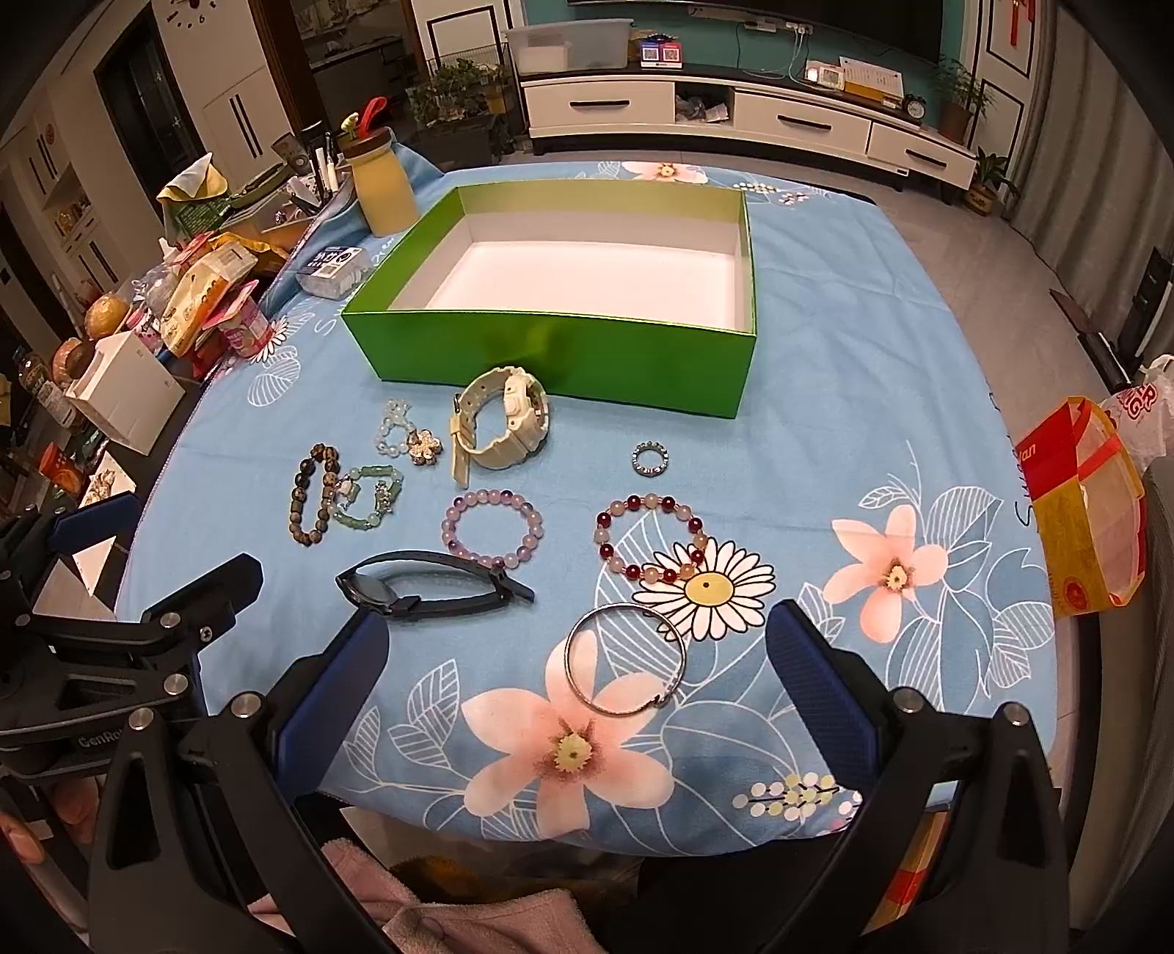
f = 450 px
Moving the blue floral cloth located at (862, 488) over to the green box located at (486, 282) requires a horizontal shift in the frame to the left.
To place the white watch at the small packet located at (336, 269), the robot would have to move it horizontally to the left in the image.
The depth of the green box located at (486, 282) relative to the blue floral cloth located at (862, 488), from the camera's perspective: farther.
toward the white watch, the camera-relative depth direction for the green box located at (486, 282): closer
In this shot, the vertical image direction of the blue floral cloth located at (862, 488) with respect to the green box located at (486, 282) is down.
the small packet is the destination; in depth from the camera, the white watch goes farther
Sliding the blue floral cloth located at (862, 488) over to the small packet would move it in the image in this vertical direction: up.
